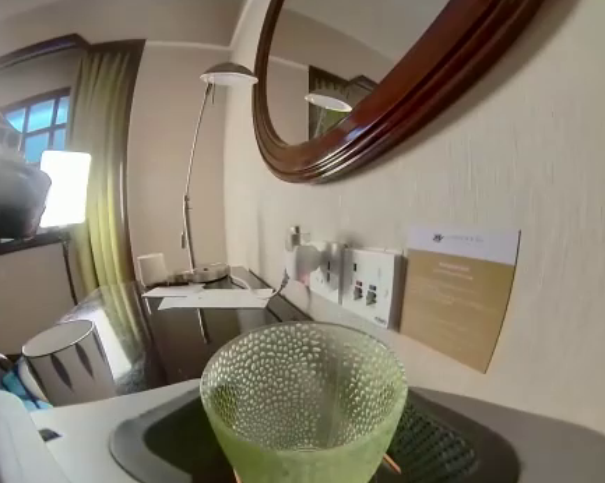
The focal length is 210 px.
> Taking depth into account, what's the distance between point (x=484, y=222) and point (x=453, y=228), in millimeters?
27 mm
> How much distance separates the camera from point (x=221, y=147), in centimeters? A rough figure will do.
131 cm
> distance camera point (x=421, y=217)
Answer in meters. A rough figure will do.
0.19 m
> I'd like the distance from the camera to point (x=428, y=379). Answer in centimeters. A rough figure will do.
17 cm
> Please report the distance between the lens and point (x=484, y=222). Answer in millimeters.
135 mm
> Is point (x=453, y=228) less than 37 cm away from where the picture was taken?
Yep
